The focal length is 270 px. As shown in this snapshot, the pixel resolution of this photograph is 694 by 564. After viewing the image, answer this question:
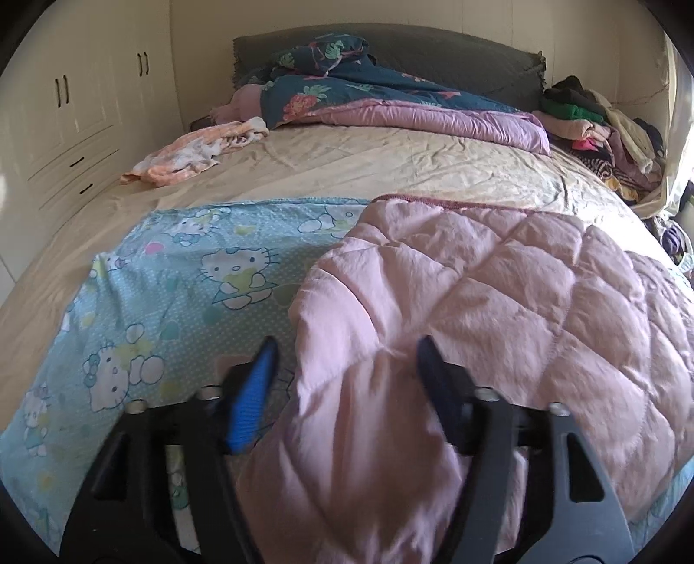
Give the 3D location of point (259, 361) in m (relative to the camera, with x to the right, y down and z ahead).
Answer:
(-0.035, 0.033, 0.099)

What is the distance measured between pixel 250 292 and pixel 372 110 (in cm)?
84.8

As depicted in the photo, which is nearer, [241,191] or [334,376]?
[334,376]

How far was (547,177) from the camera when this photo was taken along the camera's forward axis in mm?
581

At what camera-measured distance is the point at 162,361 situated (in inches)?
7.72

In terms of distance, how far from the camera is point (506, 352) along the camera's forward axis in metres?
0.104

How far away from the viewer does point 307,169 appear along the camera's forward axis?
1.733ft

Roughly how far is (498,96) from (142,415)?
6.348ft

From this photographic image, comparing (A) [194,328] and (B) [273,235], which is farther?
(B) [273,235]

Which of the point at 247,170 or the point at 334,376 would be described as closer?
the point at 334,376

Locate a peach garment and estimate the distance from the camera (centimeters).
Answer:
(195, 152), 63.5 centimeters

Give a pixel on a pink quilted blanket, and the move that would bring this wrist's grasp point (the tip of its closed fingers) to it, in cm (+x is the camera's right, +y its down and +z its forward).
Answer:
(499,313), offset (7.8, -1.7, -1.1)

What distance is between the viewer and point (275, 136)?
0.817 m

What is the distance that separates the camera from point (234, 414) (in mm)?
67

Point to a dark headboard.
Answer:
[434,48]

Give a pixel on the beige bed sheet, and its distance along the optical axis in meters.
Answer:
(391,174), 0.498 meters

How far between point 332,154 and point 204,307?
19.77 inches

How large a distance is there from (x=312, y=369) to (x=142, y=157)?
7.668 feet

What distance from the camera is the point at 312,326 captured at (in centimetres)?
11.4

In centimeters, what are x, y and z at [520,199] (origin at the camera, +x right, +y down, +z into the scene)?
(35.1, -15.7, 44.3)

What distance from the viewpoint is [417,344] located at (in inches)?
4.39
